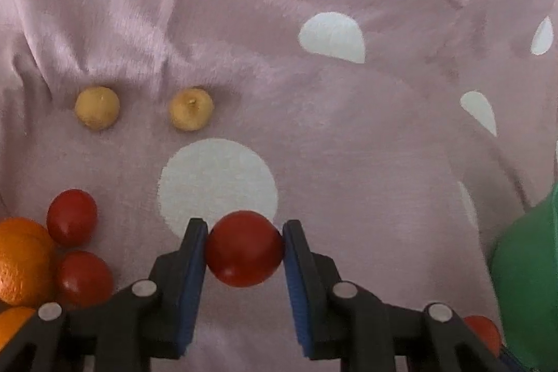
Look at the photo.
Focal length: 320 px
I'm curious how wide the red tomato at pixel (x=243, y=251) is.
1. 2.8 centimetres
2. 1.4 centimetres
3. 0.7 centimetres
1.
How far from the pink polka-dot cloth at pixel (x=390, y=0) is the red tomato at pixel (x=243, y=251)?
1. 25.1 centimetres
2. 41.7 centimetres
1.
